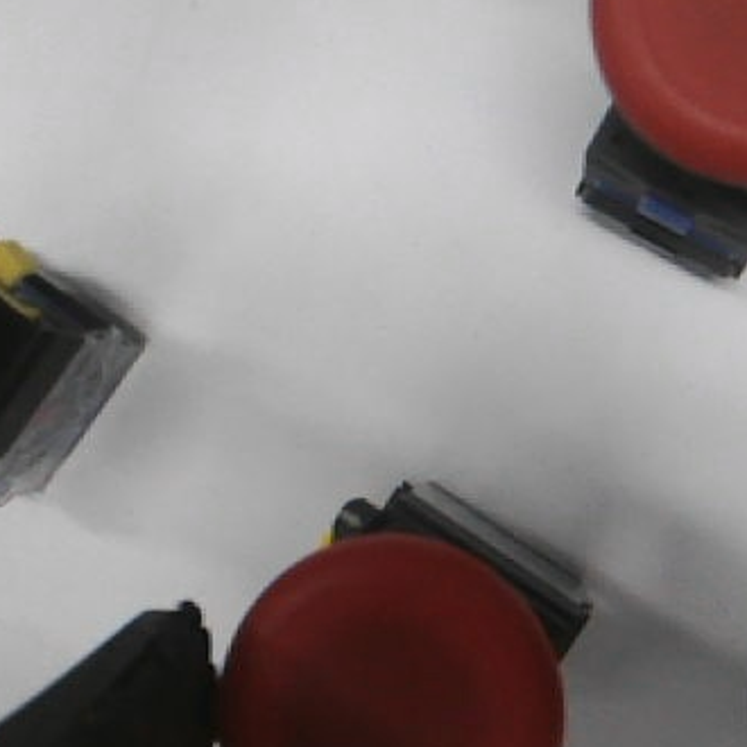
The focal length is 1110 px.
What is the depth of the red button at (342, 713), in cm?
12.3
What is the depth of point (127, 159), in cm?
20.1
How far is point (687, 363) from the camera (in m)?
0.19
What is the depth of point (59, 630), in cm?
20.2
